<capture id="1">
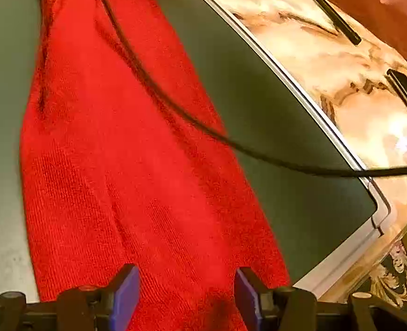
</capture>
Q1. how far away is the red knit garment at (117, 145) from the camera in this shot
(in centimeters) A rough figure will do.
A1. 20

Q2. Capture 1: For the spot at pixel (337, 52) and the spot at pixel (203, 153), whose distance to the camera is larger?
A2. spot at pixel (337, 52)

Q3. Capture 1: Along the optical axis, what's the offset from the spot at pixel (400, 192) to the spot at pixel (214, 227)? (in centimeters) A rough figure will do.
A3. -15

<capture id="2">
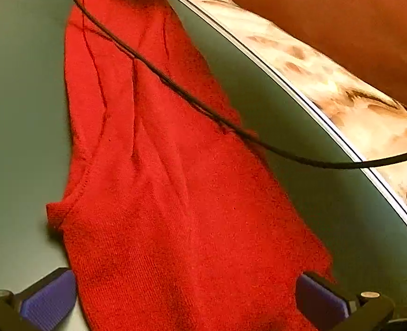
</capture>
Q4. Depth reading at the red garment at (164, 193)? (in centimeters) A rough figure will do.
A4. 19

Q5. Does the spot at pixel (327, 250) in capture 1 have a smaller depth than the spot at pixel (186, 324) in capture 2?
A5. Nope.

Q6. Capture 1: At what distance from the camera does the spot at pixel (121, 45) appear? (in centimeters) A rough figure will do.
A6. 26

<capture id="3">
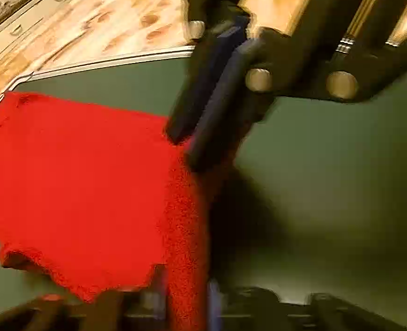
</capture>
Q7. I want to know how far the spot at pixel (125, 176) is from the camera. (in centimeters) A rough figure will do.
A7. 22

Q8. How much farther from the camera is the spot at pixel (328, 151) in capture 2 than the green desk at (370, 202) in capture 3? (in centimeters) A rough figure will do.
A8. 14

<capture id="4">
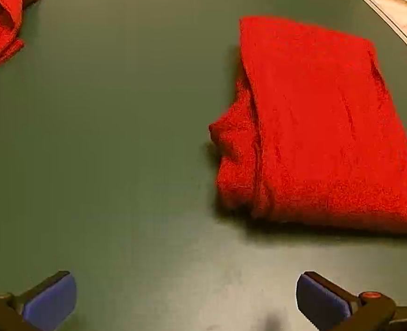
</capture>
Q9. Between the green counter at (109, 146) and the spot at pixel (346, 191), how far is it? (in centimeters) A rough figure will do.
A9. 16

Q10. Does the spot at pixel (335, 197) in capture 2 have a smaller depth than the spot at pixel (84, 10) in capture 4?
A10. Yep.

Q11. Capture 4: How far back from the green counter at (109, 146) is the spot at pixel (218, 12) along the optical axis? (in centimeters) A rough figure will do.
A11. 13

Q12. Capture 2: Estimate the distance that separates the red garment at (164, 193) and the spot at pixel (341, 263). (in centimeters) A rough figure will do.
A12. 13

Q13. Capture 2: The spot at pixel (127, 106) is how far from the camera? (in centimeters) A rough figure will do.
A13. 23

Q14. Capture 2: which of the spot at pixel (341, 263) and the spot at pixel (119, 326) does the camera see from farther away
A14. spot at pixel (341, 263)

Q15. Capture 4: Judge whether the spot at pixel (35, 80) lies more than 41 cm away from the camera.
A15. Nope.

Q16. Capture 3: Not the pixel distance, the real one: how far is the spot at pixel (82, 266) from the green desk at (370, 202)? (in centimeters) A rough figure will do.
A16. 15

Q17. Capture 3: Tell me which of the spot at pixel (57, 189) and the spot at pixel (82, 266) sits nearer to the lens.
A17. spot at pixel (82, 266)

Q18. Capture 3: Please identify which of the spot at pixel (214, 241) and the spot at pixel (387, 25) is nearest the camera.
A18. spot at pixel (387, 25)

